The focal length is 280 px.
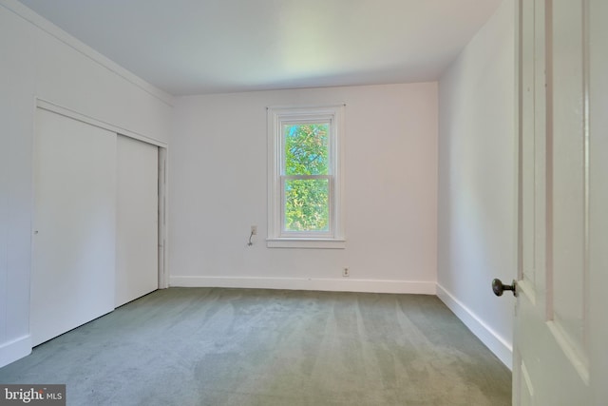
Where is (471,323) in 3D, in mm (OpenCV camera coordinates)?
(1472, 1059, 2455)

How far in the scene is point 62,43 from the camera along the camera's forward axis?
2.35 meters

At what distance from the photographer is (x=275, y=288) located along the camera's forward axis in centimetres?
363

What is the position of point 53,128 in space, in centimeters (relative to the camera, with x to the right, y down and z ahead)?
(-209, -62, 233)

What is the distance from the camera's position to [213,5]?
2023 millimetres

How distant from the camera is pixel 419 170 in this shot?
3436mm

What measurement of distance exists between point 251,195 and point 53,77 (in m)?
2.17

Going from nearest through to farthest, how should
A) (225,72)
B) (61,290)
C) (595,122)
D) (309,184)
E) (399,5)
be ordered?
(595,122), (399,5), (61,290), (225,72), (309,184)

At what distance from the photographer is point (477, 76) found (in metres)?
2.39

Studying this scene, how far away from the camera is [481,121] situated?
2.32 meters

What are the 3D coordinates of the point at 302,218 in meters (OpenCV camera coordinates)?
(-0.02, 0.20, 3.70)

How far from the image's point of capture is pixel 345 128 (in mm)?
3541

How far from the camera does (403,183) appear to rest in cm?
346

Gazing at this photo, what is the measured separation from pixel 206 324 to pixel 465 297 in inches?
95.9

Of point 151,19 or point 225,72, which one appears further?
point 225,72

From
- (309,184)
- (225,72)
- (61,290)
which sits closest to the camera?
(61,290)

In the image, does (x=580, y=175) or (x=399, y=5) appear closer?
(x=580, y=175)

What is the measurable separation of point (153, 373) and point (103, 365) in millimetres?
406

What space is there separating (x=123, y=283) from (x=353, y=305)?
2572 millimetres

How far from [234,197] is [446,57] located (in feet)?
9.51

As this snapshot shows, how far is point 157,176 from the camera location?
3.70 m

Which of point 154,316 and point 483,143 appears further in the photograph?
point 154,316

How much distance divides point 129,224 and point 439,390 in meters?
3.31
